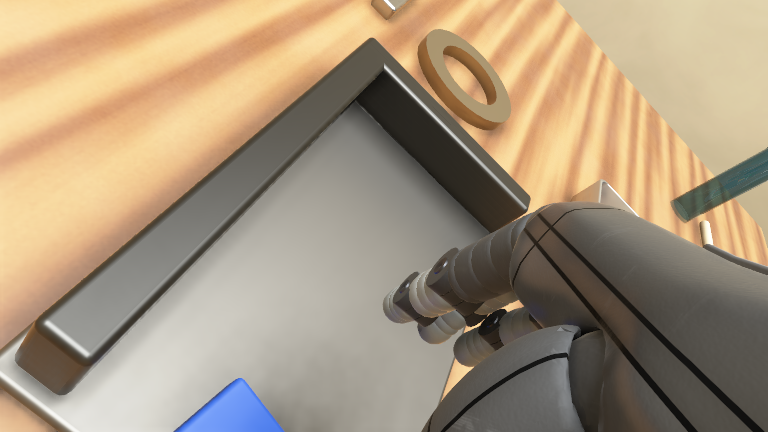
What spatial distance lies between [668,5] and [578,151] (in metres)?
1.604

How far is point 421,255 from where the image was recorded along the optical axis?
0.288 meters

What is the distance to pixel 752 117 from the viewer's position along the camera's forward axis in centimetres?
189.6

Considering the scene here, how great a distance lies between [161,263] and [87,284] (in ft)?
0.069

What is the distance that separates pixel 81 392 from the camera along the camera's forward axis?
0.161 m

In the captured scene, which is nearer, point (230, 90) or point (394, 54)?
point (230, 90)

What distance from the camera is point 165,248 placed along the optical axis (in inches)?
6.56

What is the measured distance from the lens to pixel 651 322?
6.7cm

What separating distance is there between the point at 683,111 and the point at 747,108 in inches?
7.48

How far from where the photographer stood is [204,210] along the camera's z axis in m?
0.182

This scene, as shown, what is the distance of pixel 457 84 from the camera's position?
403 millimetres

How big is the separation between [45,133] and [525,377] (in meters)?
0.193

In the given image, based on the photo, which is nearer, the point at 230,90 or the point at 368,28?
the point at 230,90

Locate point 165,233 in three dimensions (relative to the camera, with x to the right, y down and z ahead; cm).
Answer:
(-6.6, 0.5, 16.9)

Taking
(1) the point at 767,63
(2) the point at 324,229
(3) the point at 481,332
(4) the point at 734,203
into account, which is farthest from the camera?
(1) the point at 767,63

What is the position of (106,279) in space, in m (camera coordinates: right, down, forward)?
(-0.075, 0.017, 0.151)

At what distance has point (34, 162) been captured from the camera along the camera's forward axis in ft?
0.629

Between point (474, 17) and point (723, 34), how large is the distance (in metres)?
1.665

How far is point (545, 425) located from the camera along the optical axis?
0.071 metres

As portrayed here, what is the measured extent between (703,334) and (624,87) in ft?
2.440

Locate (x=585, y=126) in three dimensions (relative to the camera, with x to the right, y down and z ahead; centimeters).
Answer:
(20.0, -8.9, 55.8)

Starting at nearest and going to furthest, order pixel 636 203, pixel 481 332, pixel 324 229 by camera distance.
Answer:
pixel 481 332 < pixel 324 229 < pixel 636 203

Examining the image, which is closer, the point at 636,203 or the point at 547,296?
the point at 547,296
